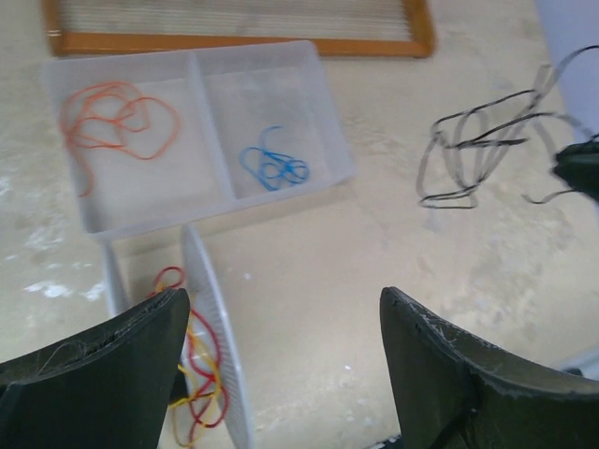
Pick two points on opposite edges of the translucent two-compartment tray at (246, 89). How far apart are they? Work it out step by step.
Actual span ≈ 17.9 cm
Opposite edges: (180, 51), (220, 214)
Span in the image = √((220 - 180)² + (214 - 51)²) = 168 px
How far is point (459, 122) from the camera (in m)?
0.61
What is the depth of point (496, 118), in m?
0.64
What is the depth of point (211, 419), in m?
0.42
